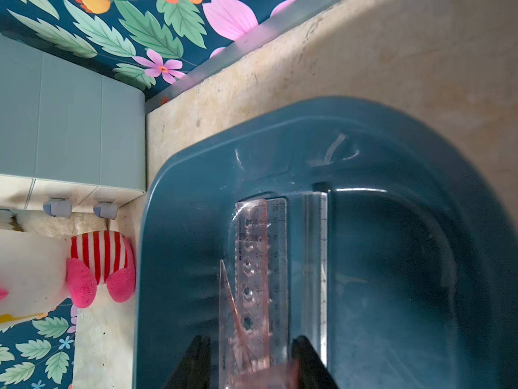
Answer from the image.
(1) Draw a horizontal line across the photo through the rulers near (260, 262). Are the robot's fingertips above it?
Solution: No.
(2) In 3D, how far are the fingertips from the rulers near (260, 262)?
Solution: 7.2 cm.
